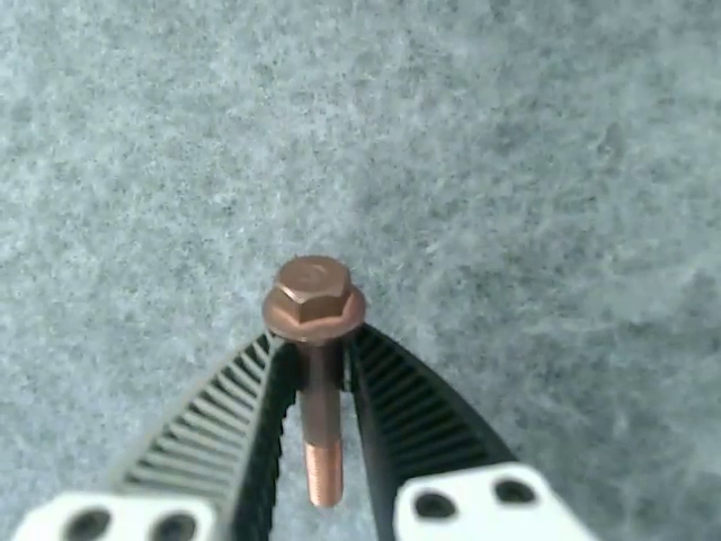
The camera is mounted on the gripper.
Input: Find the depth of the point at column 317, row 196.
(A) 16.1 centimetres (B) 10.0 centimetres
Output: A
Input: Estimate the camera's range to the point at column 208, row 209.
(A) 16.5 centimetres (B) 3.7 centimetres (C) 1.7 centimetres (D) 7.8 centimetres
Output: A
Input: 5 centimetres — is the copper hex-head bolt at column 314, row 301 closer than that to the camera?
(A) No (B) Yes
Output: A
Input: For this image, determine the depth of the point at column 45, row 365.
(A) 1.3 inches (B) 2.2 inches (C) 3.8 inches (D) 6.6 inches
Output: D
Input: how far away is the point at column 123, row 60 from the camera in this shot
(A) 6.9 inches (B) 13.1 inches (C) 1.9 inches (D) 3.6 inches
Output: A
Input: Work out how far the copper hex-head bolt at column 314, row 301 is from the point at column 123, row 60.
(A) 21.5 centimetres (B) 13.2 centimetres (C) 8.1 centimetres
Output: B
